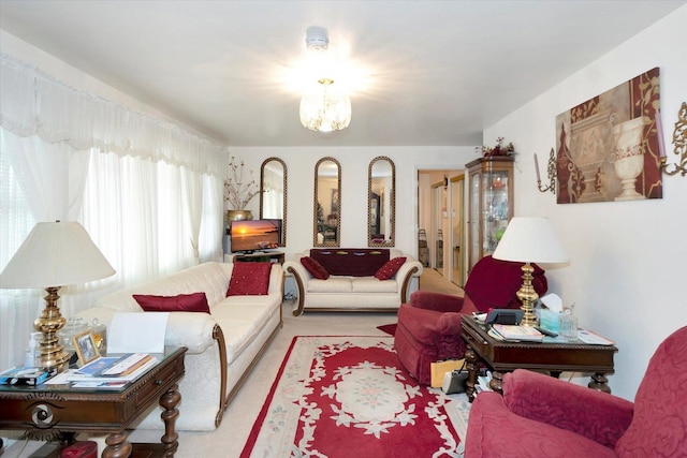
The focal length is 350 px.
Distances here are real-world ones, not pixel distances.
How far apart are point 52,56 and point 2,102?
0.68m

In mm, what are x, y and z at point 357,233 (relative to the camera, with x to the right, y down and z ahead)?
(246, 73, 5938)

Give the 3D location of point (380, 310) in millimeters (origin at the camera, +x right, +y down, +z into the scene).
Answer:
(504, 1110, 4762)

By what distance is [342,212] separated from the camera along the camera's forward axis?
5926mm

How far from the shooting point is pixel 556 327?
2188 mm

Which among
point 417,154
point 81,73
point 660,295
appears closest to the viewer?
point 660,295

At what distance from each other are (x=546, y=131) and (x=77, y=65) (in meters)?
3.97

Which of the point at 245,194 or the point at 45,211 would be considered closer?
the point at 45,211

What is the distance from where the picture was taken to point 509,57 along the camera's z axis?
2.51m

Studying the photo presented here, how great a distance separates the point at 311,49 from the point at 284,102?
1358mm

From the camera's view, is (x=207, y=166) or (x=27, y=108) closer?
(x=27, y=108)

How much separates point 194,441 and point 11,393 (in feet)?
3.29

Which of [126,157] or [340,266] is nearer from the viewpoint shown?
[126,157]

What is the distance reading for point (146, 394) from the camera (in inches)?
63.9

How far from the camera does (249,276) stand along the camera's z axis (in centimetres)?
400

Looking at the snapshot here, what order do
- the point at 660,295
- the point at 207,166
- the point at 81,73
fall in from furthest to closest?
the point at 207,166, the point at 81,73, the point at 660,295

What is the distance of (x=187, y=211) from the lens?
4.41 m

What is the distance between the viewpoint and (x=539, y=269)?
2766 millimetres

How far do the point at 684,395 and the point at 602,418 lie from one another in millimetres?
364

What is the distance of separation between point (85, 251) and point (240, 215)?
13.0ft

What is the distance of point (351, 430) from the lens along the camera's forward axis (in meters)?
2.21

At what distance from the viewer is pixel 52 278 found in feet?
4.97

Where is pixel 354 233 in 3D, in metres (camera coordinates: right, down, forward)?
(0.19, 0.07, 5.93)
